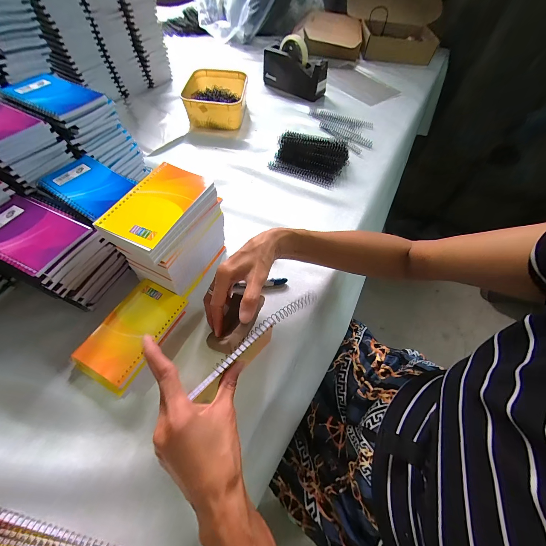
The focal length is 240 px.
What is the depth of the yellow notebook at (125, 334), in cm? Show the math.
Opposite edges: (163, 288), (94, 379)
Actual span: about 16.0 cm
Apparent span = sqrt((163 - 94)^2 + (379 - 288)^2) = 114 px
Depth = focal length * actual span / apparent span = 240 * 16.0 / 114 = 33.7 cm
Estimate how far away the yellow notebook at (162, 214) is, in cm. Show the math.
Opposite edges: (192, 172), (122, 248)
Actual span: about 13.1 cm
Apparent span = sqrt((192 - 122)^2 + (248 - 172)^2) = 103 px
Depth = focal length * actual span / apparent span = 240 * 13.1 / 103 = 30.5 cm
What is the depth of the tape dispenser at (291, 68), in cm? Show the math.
Opposite edges: (296, 34), (296, 97)
Actual span: about 19.4 cm
Apparent span = 97 - 34 = 63 px
Depth = focal length * actual span / apparent span = 240 * 19.4 / 63 = 73.9 cm
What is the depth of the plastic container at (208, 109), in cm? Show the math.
Opposite edges: (180, 96), (245, 96)
Actual span: about 18.3 cm
Apparent span = 245 - 180 = 65 px
Depth = focal length * actual span / apparent span = 240 * 18.3 / 65 = 67.6 cm
